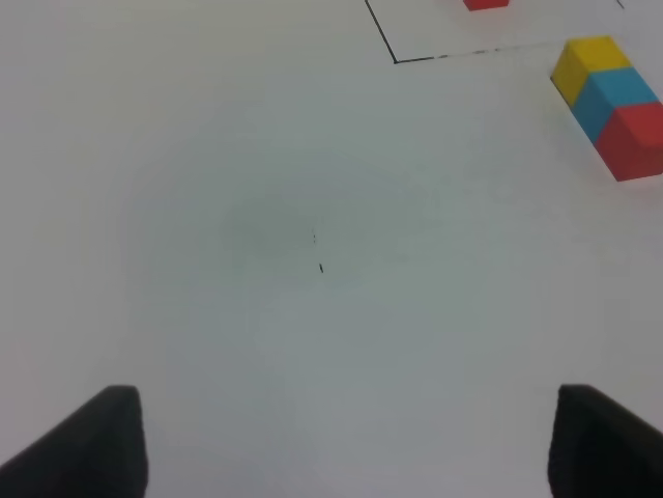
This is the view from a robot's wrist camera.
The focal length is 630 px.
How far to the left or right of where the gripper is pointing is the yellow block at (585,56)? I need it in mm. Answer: 191 mm to the right
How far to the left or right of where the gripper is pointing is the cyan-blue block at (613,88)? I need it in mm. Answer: 203 mm to the right
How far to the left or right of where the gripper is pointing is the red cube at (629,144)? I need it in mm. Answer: 206 mm to the right
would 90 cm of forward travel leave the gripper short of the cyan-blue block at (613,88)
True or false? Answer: false
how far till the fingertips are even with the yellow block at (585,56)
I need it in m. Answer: 0.406 m
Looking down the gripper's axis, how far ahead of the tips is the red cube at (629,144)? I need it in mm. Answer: 341 mm
